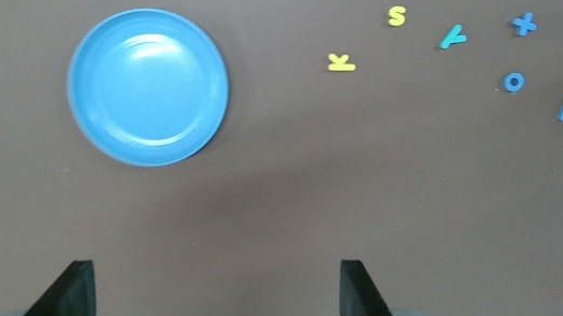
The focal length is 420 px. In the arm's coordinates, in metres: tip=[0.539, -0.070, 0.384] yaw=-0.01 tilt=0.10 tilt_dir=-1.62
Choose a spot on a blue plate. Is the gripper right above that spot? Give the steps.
Blue plate: at (147, 77)
Going straight down, the gripper lands at: (238, 103)
Error right in the image ≈ -0.115 m
Error up in the image ≈ 0.038 m
Image right, in the arm's axes = (cos(yaw), sin(yaw)) = (cos(-0.01), sin(-0.01)) = (1.000, -0.010)
Image up, in the arm's axes = (-sin(yaw), cos(yaw)) = (0.010, 1.000)
Move = error right × image right + error up × image up = -0.115 × (1.000, -0.010) + 0.038 × (0.010, 1.000) = (-0.115, 0.039) m
Target = tip + move = (0.539, -0.070) + (-0.115, 0.039) = (0.424, -0.031) m
Distance to move = √((-0.115)² + 0.039²) = 0.121 m
Lined up (within 0.02 m)? 0.121 ≥ 0.02, so no
